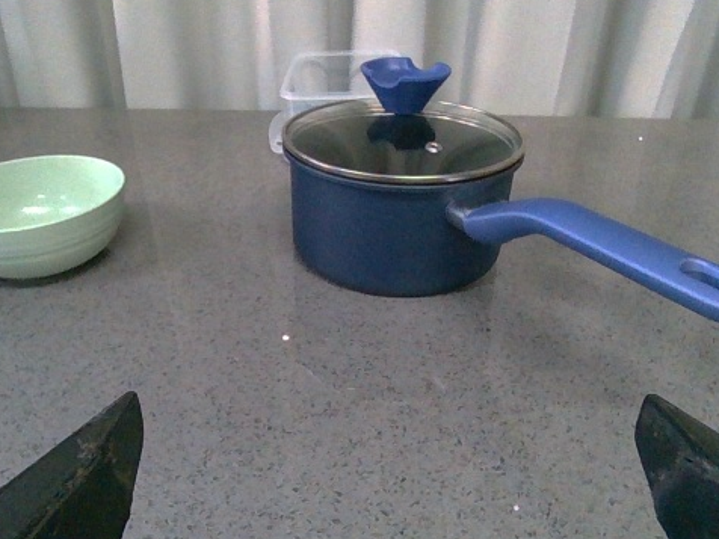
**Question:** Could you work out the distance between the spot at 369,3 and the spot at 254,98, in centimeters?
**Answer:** About 19.8 centimeters.

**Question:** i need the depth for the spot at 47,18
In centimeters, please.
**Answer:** Looks like 74.5 centimeters.

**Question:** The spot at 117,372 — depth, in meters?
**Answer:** Maybe 0.342 meters.

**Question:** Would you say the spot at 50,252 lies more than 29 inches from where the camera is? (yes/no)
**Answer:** No

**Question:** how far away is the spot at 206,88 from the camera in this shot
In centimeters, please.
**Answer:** I'd say 81.9 centimeters.

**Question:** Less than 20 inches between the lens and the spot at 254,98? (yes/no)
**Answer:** No

